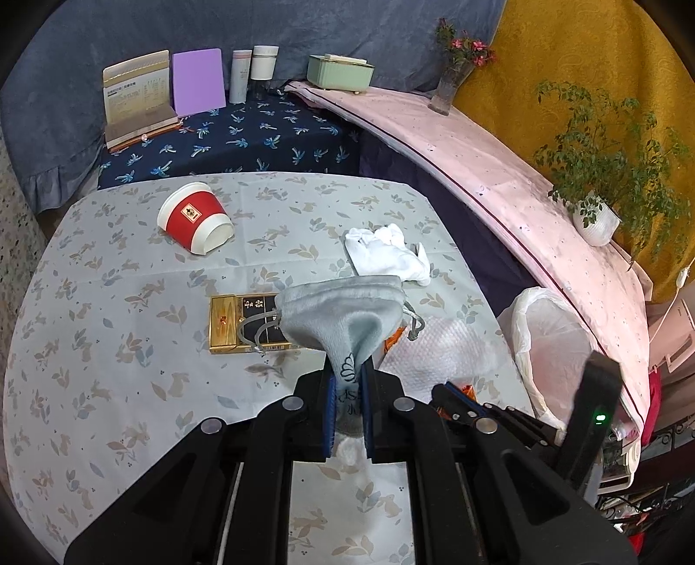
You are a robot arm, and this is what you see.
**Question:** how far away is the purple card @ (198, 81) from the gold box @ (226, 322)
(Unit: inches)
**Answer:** 30.7 in

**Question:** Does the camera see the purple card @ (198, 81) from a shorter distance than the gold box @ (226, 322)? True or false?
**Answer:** False

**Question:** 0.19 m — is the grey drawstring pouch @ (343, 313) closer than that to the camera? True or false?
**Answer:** True

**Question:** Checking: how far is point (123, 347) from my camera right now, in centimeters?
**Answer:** 18.6 cm

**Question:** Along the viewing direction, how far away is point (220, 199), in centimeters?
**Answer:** 33.5 cm

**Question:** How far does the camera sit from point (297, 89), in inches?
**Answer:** 28.0 in

